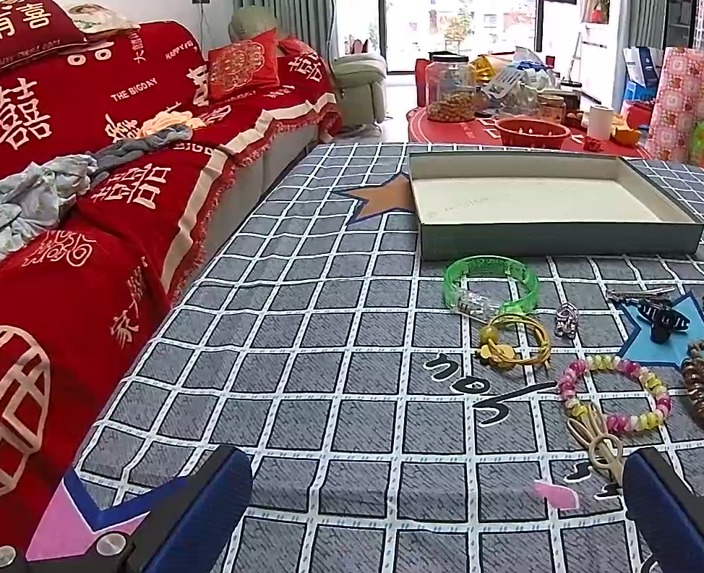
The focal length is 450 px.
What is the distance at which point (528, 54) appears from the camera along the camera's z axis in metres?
1.42

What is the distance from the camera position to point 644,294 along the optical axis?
0.30 m

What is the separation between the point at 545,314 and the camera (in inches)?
11.93

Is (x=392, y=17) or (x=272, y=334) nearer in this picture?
(x=272, y=334)

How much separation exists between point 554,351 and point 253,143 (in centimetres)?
141.6

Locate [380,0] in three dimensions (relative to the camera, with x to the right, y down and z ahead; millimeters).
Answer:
(158, -3072, 4091)

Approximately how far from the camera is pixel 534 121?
100.5 cm

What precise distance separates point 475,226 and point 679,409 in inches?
8.46

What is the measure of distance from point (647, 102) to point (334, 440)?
327.6cm

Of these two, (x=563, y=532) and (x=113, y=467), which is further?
(x=113, y=467)

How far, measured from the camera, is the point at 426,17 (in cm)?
411.7

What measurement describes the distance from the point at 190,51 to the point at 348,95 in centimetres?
97.6

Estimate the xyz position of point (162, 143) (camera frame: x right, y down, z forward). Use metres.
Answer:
(-0.599, -0.440, 1.248)

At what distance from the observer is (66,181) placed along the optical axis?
35.87 inches

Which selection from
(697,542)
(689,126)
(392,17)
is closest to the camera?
(697,542)

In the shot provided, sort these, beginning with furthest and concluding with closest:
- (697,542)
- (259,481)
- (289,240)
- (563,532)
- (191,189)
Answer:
(191,189) > (289,240) > (259,481) > (563,532) > (697,542)

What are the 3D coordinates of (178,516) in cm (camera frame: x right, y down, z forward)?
(-3.7, 4.5, 7.7)

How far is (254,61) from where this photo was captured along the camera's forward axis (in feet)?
6.80

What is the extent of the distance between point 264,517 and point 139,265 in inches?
33.09

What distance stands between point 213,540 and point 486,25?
507.5 centimetres

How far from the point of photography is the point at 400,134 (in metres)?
2.75

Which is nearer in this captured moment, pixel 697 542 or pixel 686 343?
pixel 697 542

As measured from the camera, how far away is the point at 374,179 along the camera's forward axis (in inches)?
22.11
